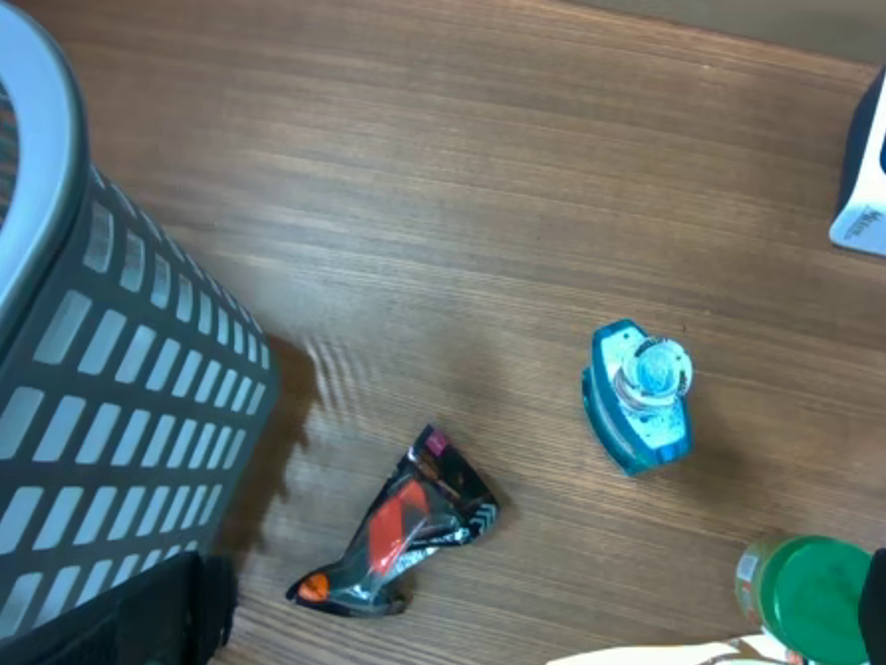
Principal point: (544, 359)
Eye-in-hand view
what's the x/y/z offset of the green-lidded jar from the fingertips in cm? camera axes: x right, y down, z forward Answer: (14.2, 8.2, 24.9)
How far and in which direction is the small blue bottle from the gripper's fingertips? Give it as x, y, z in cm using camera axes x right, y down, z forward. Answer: (4.4, -2.6, 18.4)
